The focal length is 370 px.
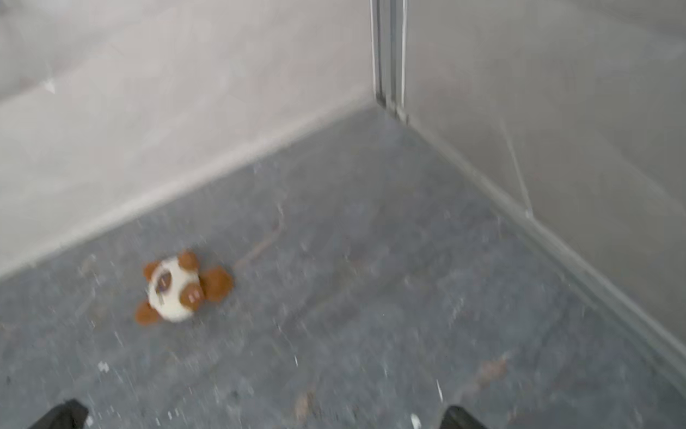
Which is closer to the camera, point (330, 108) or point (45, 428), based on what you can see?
point (45, 428)

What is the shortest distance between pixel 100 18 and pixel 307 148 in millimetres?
323

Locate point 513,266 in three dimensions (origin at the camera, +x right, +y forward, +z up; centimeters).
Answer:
(16.7, 42.2, -4.9)

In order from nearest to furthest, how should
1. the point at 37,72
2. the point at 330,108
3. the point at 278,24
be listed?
the point at 37,72 < the point at 278,24 < the point at 330,108

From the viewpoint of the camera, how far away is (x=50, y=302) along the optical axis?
1.448 ft

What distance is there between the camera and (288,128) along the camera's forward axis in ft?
1.864

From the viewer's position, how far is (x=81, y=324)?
16.40 inches

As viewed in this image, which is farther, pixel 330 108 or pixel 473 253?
pixel 330 108

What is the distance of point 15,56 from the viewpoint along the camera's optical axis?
34.5 centimetres

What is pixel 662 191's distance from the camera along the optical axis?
0.342 m

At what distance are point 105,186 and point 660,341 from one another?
637 millimetres

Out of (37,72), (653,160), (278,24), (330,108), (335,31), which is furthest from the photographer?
(330,108)

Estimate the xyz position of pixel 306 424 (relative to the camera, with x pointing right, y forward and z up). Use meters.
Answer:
(-0.036, 0.338, -0.179)

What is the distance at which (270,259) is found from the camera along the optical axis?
1.489 feet

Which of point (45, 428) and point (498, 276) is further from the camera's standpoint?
point (498, 276)

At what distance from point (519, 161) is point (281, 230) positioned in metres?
0.280

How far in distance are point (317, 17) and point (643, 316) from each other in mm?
457

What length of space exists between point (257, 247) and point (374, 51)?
321mm

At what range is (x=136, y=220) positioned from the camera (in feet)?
1.715

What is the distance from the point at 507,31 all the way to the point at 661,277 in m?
0.240

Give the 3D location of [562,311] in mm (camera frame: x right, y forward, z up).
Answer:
(193, 390, -83)

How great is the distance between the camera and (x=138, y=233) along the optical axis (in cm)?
50.8

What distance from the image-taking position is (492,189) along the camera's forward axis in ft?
1.628
